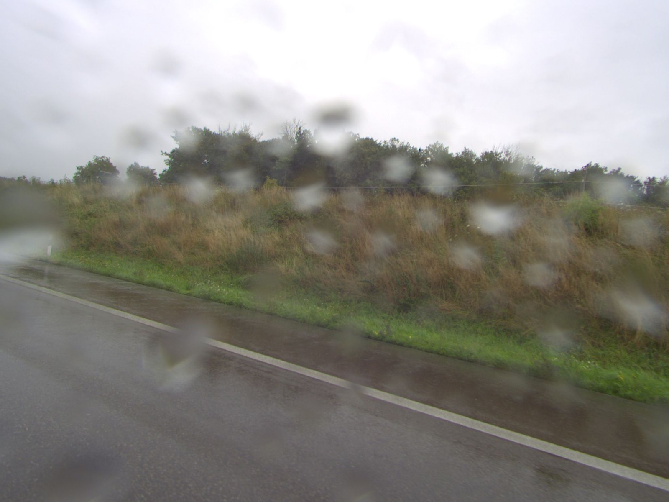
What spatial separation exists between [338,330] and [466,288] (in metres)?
4.53

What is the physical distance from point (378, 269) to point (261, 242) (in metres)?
5.48

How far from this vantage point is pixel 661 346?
9269mm

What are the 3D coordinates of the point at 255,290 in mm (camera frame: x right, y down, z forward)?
(-2723, 1306, 14147)

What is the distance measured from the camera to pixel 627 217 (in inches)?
537

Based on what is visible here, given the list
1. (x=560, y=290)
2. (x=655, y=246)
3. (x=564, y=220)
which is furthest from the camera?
(x=564, y=220)

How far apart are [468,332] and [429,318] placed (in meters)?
1.37

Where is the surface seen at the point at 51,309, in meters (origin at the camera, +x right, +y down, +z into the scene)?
(-5.05, 1.00, 7.37)

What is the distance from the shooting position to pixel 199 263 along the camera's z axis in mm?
17502

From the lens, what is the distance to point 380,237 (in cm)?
1442

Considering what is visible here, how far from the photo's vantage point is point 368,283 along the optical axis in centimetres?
1339

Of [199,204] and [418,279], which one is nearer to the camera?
[418,279]

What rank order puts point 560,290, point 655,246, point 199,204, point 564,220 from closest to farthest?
point 560,290 < point 655,246 < point 564,220 < point 199,204

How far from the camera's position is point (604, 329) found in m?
10.1

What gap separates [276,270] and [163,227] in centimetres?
856

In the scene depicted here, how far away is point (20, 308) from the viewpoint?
23.3ft

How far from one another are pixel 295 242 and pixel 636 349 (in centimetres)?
1182

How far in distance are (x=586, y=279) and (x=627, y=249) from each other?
2.45 meters

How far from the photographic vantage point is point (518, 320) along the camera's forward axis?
10.8 m

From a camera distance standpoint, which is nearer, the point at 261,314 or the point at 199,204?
the point at 261,314

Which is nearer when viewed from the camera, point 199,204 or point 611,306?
point 611,306

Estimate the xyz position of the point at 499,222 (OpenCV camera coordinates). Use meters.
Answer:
(5.82, -0.97, 14.57)

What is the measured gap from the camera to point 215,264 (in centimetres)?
1709
